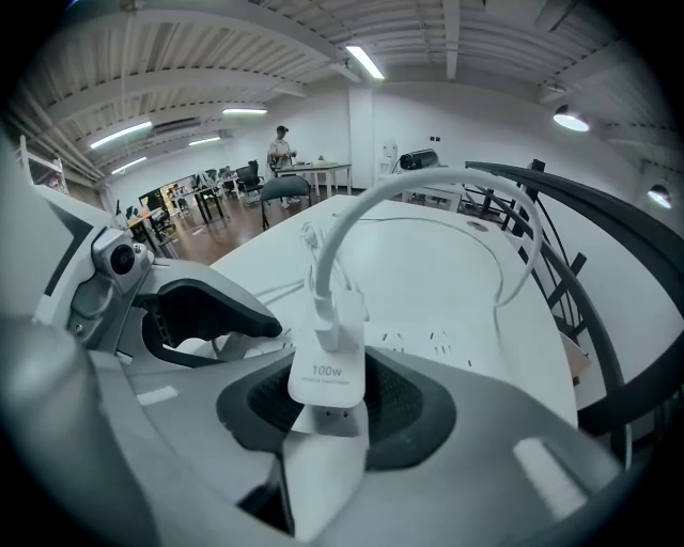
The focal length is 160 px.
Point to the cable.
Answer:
(428, 177)

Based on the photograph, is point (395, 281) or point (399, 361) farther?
point (395, 281)

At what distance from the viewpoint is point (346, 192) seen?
3.63 metres

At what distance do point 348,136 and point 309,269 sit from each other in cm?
418.1

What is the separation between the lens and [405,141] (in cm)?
268.9

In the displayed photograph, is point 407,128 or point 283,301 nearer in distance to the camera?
point 283,301

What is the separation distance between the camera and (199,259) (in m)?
1.91

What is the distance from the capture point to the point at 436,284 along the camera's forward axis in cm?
21.1

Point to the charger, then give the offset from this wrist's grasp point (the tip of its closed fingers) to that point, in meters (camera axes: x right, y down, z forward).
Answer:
[326,368], offset (0.000, -0.004, -0.035)

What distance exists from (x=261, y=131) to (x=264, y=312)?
5.62m

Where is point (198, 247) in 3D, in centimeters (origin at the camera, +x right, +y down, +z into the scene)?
(-239.0, -36.2, 218.9)

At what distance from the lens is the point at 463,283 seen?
0.21 metres

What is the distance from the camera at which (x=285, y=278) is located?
234mm

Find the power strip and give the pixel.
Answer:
(438, 344)

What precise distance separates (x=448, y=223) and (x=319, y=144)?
14.293ft

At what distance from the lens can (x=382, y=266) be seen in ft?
0.82

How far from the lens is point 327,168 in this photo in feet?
7.15

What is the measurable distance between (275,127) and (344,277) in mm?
5240

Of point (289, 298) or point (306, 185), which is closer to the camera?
point (289, 298)

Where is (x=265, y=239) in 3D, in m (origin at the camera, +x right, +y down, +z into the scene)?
(-0.166, -0.065, 0.338)
